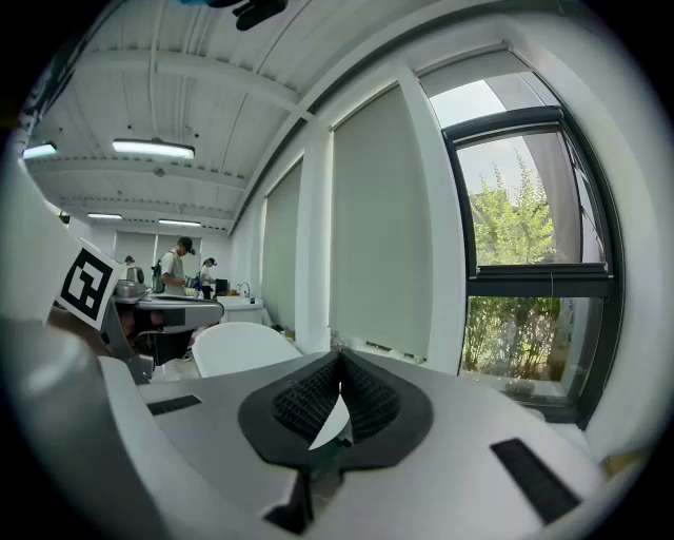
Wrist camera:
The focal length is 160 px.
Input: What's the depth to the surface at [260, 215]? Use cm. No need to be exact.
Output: ~265 centimetres.
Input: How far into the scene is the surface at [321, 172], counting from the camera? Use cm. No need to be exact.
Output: ~125 centimetres.
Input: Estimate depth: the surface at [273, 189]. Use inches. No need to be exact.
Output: ~94 inches.
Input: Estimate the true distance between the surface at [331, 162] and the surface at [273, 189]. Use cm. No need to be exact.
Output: ~154 centimetres.
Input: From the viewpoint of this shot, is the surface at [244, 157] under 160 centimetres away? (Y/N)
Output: N.
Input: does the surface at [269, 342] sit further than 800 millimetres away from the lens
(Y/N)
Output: Y.
